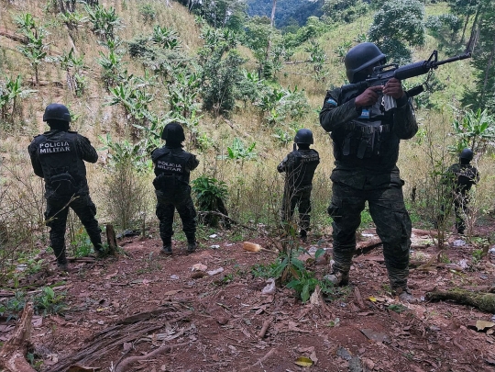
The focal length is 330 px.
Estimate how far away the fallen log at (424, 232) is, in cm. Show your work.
Opposite edges: (411, 231), (437, 235)
Physical span ≈ 38.9 cm
Span in the image = √((437 - 411)² + (235 - 231)²) = 26 px
Distance from the camera = focal length · physical span / span in the image = 330 · 38.9 / 26 = 493.7 cm
